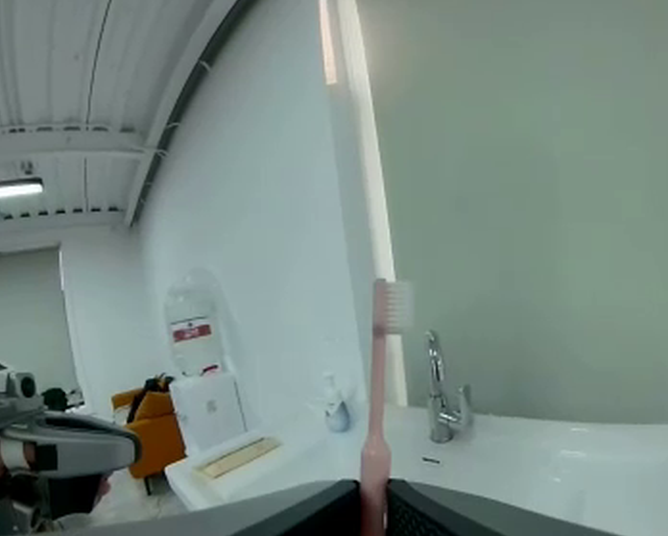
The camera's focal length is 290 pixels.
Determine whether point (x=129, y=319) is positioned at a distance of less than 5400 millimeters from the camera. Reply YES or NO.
YES

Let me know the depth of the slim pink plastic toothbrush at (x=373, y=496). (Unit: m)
Around 0.089 meters

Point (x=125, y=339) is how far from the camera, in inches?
Around 126.8 inches

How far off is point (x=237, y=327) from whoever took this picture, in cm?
Around 135.2 centimeters

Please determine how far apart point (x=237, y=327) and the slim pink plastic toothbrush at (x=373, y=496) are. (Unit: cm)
Around 136.3 centimeters

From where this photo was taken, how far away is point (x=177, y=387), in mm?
Around 1349 millimeters

